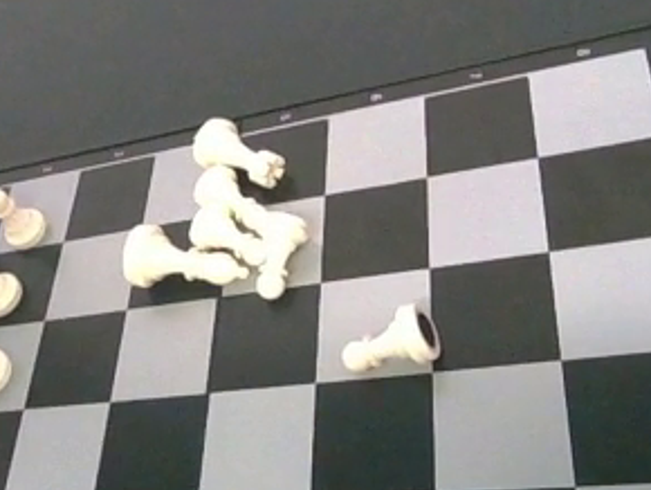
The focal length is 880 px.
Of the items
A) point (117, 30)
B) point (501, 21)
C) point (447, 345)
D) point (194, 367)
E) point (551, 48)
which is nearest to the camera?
point (447, 345)

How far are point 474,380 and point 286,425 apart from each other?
50 millimetres

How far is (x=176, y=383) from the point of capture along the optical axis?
9.88 inches

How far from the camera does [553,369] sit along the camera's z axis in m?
0.219

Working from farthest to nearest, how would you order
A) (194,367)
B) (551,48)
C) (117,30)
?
(117,30)
(551,48)
(194,367)

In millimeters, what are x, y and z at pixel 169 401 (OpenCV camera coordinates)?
(-45, 45, 249)

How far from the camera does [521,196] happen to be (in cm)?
24.9

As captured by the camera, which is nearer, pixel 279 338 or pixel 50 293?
pixel 279 338

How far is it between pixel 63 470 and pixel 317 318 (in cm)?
8.6

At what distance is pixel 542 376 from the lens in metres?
0.219

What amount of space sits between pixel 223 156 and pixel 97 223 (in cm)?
5.4

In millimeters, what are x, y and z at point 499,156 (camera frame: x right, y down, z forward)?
(49, -25, 259)

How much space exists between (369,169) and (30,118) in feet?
0.572

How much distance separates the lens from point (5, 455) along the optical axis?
0.257 meters

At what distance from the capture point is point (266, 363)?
0.805 ft

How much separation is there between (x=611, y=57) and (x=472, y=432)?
12.1cm

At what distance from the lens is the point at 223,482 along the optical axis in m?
0.229

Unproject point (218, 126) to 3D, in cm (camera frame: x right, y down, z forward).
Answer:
(-3.5, -3.8, 28.2)

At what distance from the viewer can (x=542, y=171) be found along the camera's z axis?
0.251 meters

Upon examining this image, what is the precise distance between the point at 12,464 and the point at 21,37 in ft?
0.760

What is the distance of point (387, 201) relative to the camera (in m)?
0.263

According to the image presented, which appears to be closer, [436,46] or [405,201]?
[405,201]

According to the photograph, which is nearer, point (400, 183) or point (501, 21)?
point (400, 183)
